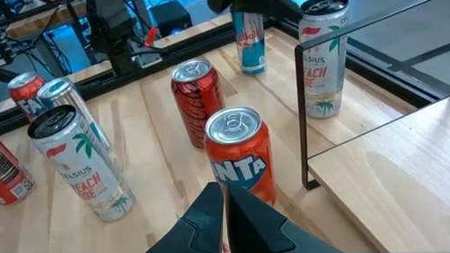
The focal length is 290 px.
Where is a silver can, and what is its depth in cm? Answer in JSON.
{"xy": [58, 93], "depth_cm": 41.1}
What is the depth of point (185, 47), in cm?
70.3
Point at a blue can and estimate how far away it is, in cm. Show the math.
Pixel: (248, 21)
Edges: (236, 43), (263, 39)
Span in pixels = sqrt((263 - 236)^2 + (43 - 39)^2) = 27 px
Physical span: about 4.9 cm
Depth = focal length * physical span / span in pixels = 290 * 4.9 / 27 = 52.6 cm
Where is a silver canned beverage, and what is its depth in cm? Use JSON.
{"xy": [66, 141], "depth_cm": 29.3}
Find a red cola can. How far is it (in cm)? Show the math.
Pixel: (196, 90)
Edges: (179, 109), (221, 96)
Span in pixels = sqrt((221 - 179)^2 + (109 - 96)^2) = 44 px
Physical span: about 5.8 cm
Depth = focal length * physical span / span in pixels = 290 * 5.8 / 44 = 38.2 cm
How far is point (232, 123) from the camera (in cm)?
27.8
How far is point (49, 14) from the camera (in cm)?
173.5
